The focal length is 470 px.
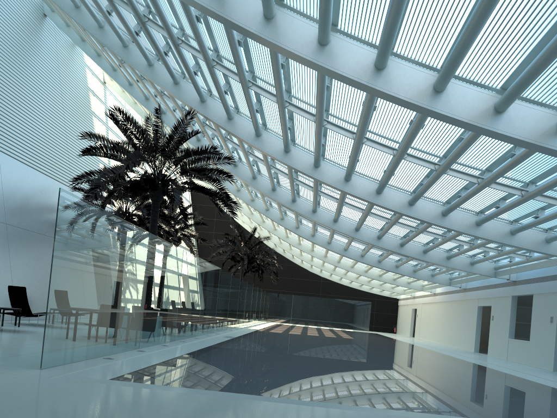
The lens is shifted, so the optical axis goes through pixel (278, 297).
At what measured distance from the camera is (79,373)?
6961 mm

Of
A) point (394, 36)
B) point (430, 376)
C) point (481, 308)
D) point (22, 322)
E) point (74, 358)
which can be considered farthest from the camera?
point (481, 308)

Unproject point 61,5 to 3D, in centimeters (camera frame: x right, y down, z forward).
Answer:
(-647, -869, 1412)

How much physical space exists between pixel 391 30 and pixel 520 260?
12.7 meters

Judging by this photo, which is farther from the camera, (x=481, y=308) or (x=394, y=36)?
(x=481, y=308)

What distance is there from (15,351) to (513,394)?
938 cm

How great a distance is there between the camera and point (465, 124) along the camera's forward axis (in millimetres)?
7212

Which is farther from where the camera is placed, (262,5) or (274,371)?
(274,371)

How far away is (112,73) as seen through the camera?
20284 mm

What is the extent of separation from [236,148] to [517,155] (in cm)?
1057

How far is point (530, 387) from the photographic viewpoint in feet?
35.5

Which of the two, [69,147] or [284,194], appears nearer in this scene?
[284,194]

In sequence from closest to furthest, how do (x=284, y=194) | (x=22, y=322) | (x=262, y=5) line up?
(x=262, y=5)
(x=22, y=322)
(x=284, y=194)

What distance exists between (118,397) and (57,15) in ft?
70.7

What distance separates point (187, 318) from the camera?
1485 cm

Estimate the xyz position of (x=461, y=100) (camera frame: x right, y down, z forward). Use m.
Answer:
(2.76, -2.97, 7.16)

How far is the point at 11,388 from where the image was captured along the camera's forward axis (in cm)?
539

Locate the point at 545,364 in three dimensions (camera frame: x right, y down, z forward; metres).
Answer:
(9.03, 2.27, 16.06)

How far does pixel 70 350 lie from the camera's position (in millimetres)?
7622

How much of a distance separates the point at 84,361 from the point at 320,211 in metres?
13.4

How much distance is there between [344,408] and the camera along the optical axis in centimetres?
620

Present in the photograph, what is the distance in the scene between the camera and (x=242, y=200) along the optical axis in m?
25.9

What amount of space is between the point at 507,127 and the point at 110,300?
24.1ft
